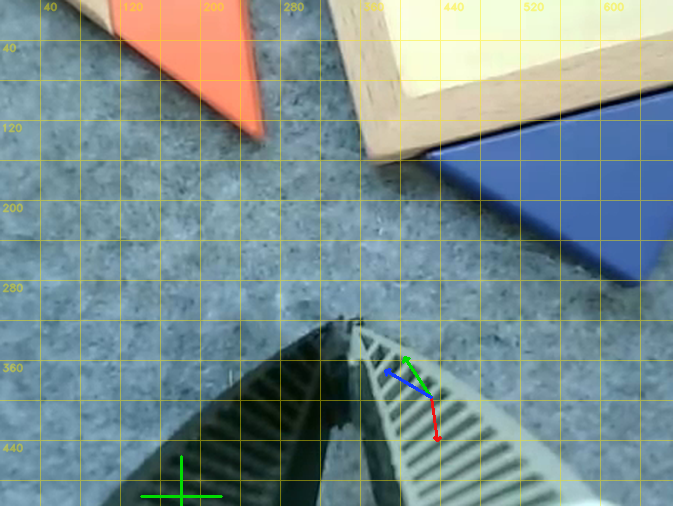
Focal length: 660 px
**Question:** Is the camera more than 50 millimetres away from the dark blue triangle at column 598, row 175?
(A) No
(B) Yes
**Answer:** B

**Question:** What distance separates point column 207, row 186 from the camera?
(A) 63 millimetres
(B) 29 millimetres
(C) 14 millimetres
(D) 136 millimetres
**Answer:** D

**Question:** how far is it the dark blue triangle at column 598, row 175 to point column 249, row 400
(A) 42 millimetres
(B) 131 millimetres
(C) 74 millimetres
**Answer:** C

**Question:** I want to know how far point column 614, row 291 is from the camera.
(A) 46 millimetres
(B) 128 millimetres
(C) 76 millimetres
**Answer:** B

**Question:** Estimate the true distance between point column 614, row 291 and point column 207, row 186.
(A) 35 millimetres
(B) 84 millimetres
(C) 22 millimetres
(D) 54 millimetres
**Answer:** B

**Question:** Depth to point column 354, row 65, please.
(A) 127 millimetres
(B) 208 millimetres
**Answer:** A

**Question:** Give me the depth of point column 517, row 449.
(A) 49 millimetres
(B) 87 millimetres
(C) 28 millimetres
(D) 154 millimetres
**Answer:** B

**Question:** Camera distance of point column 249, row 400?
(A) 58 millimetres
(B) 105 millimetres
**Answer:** B

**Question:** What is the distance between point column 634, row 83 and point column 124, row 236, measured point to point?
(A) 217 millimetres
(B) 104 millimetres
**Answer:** B

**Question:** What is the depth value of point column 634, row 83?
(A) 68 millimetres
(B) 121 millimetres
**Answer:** B

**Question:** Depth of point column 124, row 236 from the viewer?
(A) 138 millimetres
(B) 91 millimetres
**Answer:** A

